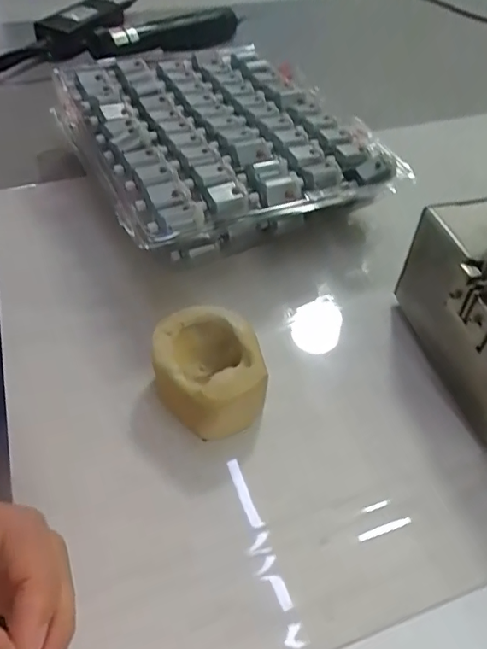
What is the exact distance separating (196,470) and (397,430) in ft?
0.38

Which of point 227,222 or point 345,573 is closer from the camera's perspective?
point 345,573

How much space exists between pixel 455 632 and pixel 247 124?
36.2 centimetres

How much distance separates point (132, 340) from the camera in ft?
1.09

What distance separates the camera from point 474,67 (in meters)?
1.03

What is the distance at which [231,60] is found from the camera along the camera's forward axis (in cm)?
50.0

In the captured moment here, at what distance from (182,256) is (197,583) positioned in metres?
0.20

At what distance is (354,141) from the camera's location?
1.320 ft

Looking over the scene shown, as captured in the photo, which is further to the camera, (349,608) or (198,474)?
(198,474)

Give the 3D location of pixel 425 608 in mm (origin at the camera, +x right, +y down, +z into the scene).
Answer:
(82, 129, 235)

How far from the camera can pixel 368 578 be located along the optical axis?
0.24 m

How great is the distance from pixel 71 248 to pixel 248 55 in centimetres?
25.6

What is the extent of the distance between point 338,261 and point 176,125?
0.605 feet

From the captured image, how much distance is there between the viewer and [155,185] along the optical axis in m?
0.34

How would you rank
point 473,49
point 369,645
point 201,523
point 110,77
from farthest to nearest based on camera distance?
point 473,49, point 110,77, point 201,523, point 369,645

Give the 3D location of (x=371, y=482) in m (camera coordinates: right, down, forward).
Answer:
(0.067, 0.083, 0.274)

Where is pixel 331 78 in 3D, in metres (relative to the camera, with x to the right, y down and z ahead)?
(0.177, -0.497, 1.050)

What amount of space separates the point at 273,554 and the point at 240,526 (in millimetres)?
20

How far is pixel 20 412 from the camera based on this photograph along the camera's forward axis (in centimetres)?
32.1

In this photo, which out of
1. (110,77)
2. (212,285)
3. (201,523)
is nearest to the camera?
(201,523)

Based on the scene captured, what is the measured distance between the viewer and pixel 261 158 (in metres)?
0.36

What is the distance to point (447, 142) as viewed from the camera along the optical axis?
574mm
